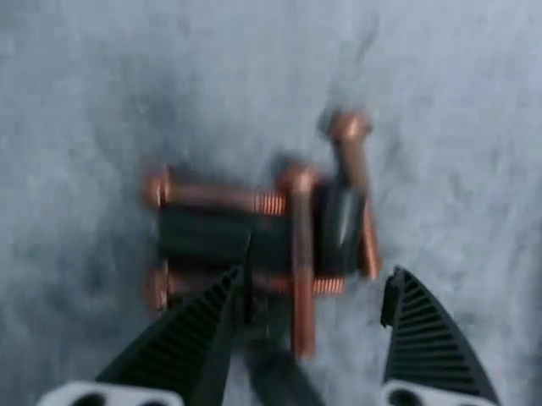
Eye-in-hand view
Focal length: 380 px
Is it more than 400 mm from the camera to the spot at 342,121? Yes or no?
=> no
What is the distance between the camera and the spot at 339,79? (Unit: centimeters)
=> Roughly 20.0 cm.
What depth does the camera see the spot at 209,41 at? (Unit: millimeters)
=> 204 mm, roughly.
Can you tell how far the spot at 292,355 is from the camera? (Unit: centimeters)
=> The camera is 14.4 cm from the spot at 292,355.
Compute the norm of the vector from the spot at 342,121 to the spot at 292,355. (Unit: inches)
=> 4.2 in or so.
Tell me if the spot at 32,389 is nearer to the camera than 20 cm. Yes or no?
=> yes
